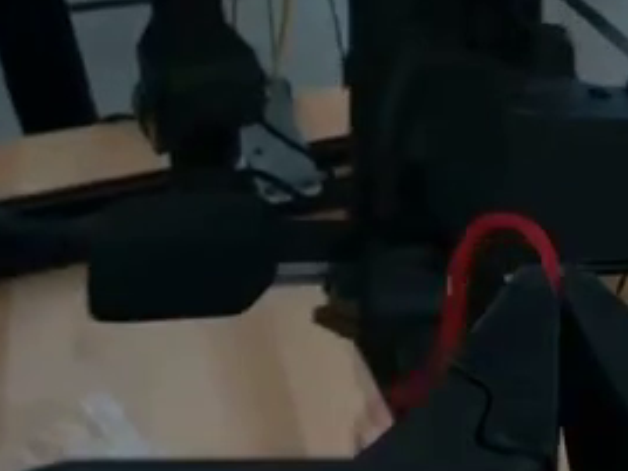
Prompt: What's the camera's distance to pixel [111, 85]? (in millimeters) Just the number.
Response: 2173

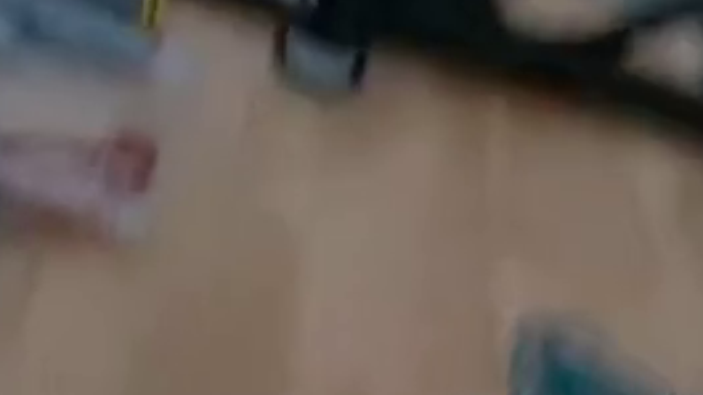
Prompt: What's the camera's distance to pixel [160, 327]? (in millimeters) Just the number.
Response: 463

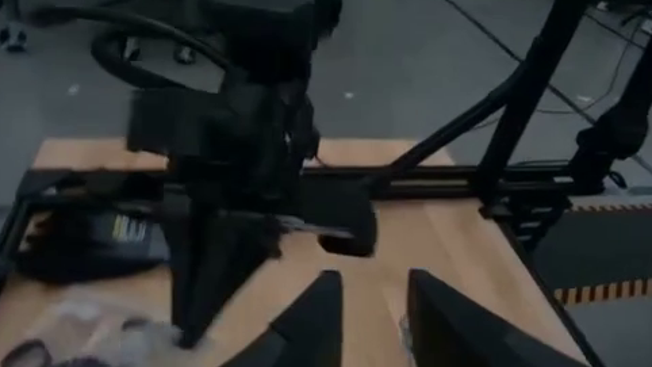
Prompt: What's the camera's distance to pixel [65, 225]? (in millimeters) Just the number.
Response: 586

